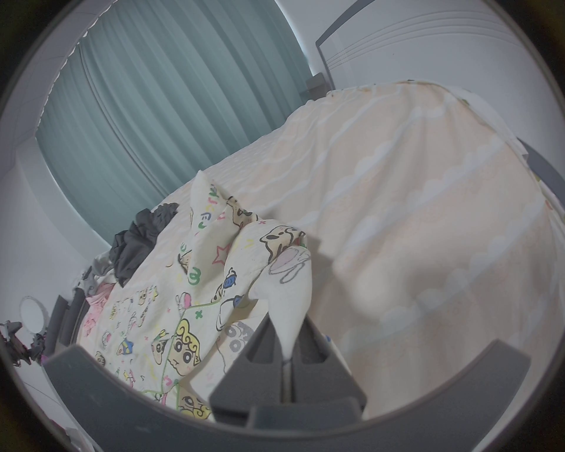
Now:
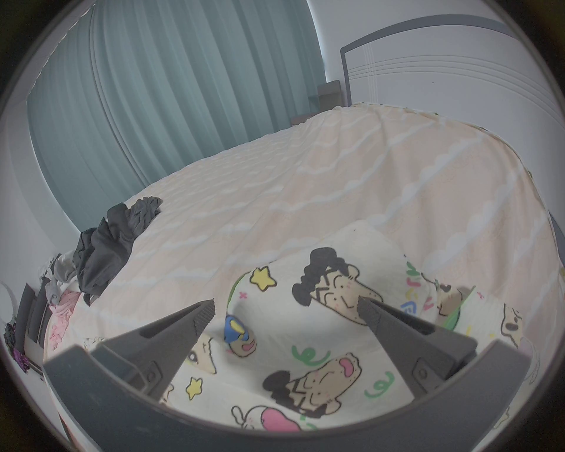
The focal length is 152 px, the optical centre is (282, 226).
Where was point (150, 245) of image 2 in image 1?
[169, 234]
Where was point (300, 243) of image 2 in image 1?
[252, 210]
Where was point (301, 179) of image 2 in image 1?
[266, 168]
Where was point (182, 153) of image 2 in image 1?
[192, 163]
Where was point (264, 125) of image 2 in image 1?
[262, 126]
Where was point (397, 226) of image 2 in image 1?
[310, 185]
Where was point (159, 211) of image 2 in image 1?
[176, 212]
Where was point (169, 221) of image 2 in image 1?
[182, 217]
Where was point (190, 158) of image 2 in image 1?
[200, 166]
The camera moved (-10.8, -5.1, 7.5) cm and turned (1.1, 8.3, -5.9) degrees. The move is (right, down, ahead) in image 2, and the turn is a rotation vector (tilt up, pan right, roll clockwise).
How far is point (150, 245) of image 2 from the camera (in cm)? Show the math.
Same point in image 1: (169, 234)
Lens distortion: too large to triangulate
Depth ≈ 28.4 cm
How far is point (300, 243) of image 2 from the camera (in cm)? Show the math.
Same point in image 1: (252, 210)
Lens distortion: small
Without the rotation = (252, 210) rotated by (-1.1, -8.3, 5.9) degrees = (230, 208)
Disparity in x = 230 − 300 = -70 px
Pixels from centre = 230 − 282 = -52 px
Depth = (focal length × move right − pixels from centre × move ahead) / disparity = (152 × (-10.8) − (-52) × 7.5) / (-70) = (-1641.6 − (-390)) / (-70) = -1251.6 / (-70) = 17.9 cm
